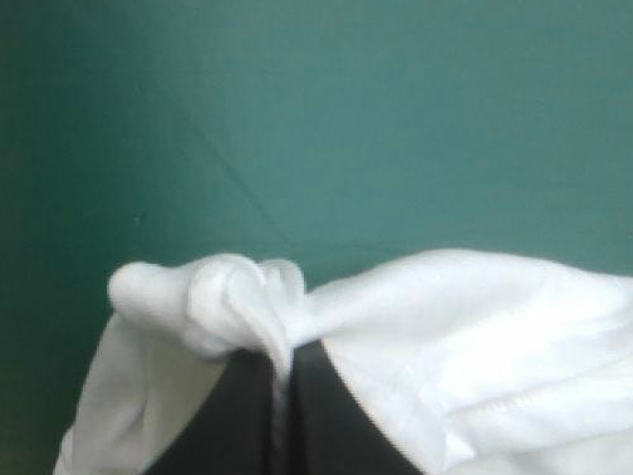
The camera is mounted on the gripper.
- How far apart are pixel (191, 13) and pixel (588, 49) in real space, point to point? (in cm)
- approx. 14.8 cm
- How far apart are pixel (496, 243) and pixel (622, 368) in real space, point to point? (in cm)
- approx. 5.4 cm
- How far apart are pixel (595, 251) and pixel (217, 30) in real space, point to point? (in cm)
- approx. 15.6 cm
- At what distance from the camera does pixel (595, 251) appear? (in cm)
- approx. 22.8 cm
- Depth reading at pixel (191, 13)? (in cm)
- approx. 21.8 cm
